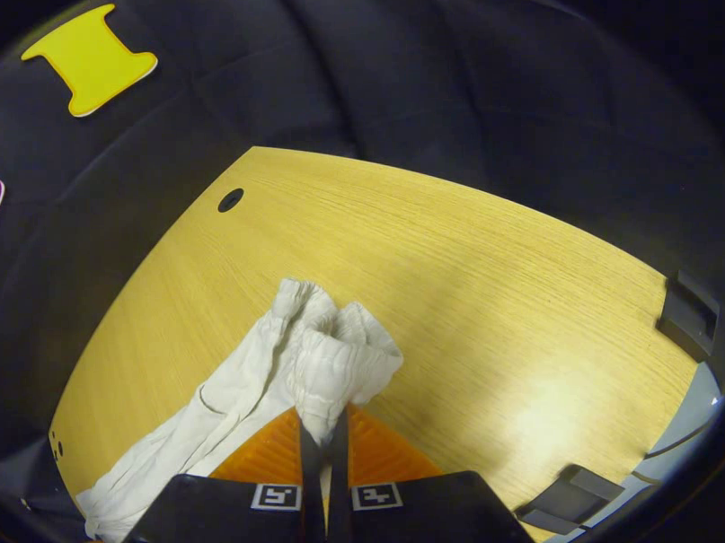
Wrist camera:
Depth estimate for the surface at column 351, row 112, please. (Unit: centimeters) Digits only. 51.2
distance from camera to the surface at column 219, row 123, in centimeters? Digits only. 44.5
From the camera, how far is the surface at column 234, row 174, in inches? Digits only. 19.3
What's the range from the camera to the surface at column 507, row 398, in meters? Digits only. 0.158
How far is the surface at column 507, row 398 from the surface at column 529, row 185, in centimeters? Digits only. 54.7
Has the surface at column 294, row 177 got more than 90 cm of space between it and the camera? No
